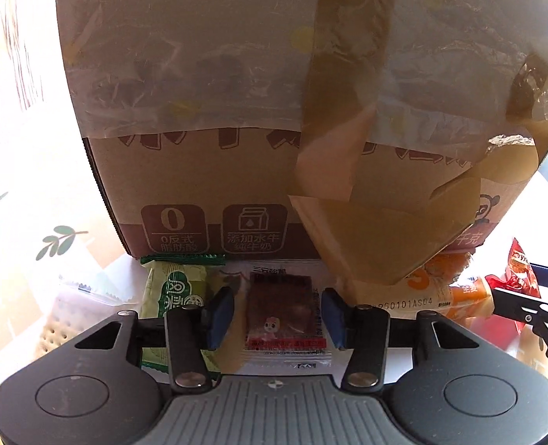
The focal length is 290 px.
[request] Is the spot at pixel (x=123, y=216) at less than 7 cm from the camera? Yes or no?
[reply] no
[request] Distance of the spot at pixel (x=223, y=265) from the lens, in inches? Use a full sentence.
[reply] Along the camera's viewing axis, the spot at pixel (x=223, y=265) is 7.2 in out.
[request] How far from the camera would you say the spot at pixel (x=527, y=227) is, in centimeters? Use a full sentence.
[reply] Relative to the camera, the spot at pixel (x=527, y=227) sits at a depth of 25.3 cm.
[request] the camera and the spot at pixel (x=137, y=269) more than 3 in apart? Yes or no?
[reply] yes
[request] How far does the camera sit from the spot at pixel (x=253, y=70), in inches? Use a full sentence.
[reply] Along the camera's viewing axis, the spot at pixel (x=253, y=70) is 3.8 in out.
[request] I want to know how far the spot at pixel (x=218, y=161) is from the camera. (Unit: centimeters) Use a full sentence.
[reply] Looking through the camera, the spot at pixel (x=218, y=161) is about 12.7 cm away.
